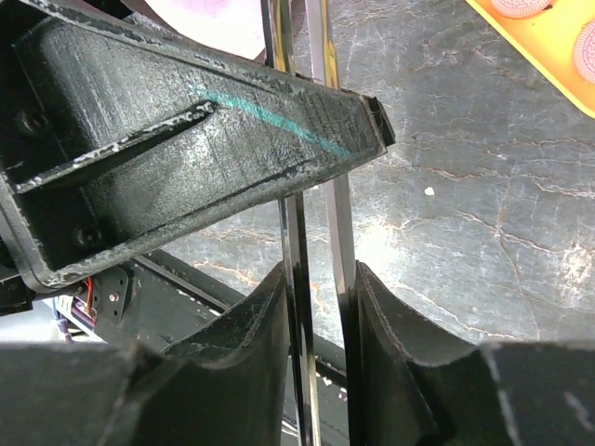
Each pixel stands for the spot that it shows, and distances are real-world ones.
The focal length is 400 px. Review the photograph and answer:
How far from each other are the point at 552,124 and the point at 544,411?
0.28 meters

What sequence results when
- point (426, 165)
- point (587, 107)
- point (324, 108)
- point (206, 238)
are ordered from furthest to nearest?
1. point (206, 238)
2. point (426, 165)
3. point (587, 107)
4. point (324, 108)

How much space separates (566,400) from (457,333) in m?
0.29

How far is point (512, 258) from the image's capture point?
26.8 centimetres

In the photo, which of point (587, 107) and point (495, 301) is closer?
point (587, 107)

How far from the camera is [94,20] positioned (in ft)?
0.29

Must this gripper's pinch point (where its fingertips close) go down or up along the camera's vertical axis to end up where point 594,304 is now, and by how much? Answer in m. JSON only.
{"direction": "down", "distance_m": 0.035}

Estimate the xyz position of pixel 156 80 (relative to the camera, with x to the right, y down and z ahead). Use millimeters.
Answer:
(-32, -32, 93)

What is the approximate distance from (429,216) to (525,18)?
14.6 centimetres

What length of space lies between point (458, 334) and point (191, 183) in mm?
260

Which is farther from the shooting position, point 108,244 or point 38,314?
point 38,314

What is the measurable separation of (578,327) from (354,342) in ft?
0.72

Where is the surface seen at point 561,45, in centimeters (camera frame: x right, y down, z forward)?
(16.9, -11.4, 24.3)

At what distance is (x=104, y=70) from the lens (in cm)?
9.6

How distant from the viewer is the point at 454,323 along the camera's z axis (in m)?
0.29

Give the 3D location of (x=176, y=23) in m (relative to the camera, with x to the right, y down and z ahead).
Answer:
(-0.123, -0.204, 0.418)

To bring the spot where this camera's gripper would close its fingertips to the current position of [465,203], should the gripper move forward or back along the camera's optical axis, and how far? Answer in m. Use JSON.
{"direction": "forward", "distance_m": 0.134}

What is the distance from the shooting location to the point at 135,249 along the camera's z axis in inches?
3.74

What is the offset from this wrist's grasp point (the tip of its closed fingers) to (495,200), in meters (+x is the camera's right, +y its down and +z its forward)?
(0.131, -0.034, 0.123)

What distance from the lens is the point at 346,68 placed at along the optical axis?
32.8cm

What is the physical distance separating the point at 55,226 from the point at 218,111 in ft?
0.16

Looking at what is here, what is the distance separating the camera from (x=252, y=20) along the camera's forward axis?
36.8 cm

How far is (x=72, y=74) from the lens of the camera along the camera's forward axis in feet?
0.33

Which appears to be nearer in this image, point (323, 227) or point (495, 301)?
point (495, 301)

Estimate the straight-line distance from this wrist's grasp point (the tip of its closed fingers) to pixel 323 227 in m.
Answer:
0.20

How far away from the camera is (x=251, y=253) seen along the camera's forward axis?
39.0 cm

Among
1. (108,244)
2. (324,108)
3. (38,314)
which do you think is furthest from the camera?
(38,314)
